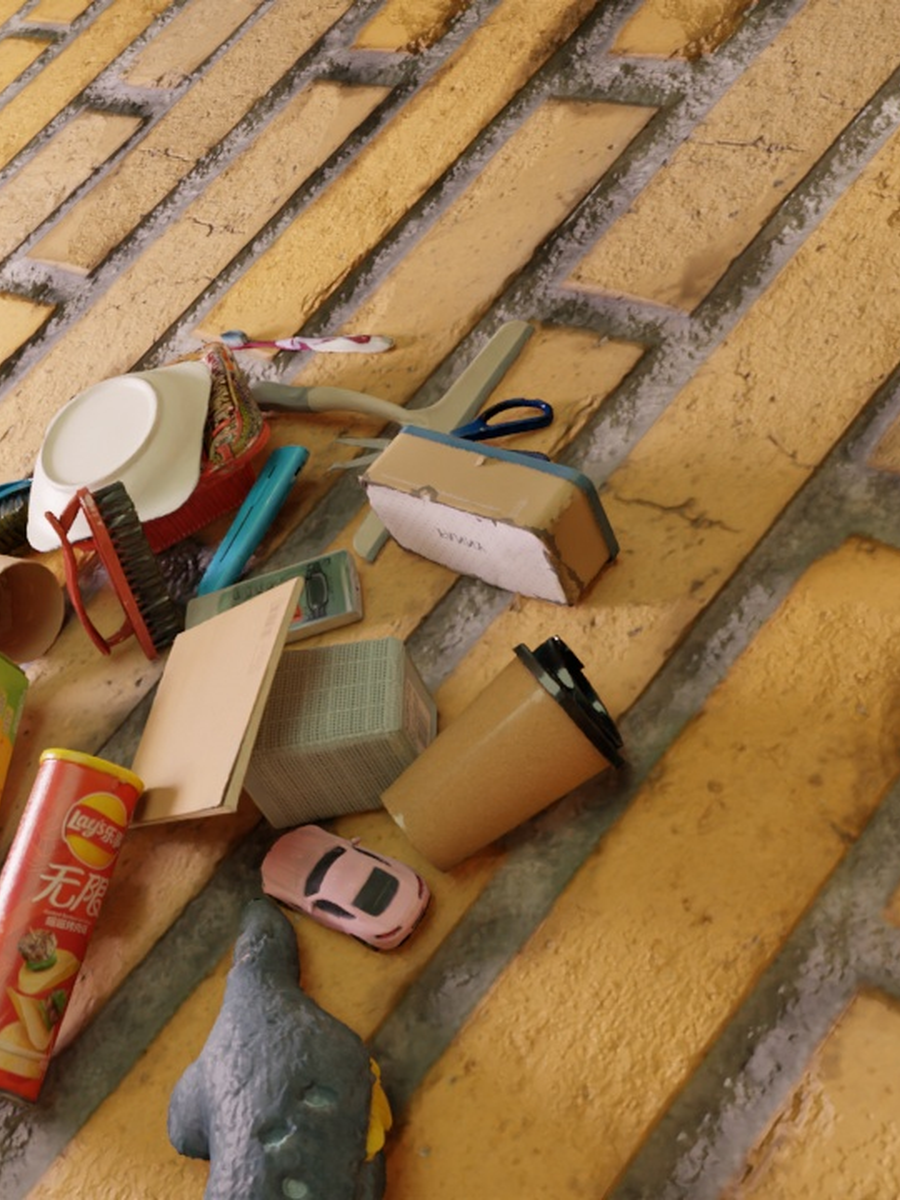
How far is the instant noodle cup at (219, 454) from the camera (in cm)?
124.8
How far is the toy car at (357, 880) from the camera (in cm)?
93.1
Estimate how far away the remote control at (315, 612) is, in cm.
111.6
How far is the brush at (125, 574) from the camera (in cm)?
113.4
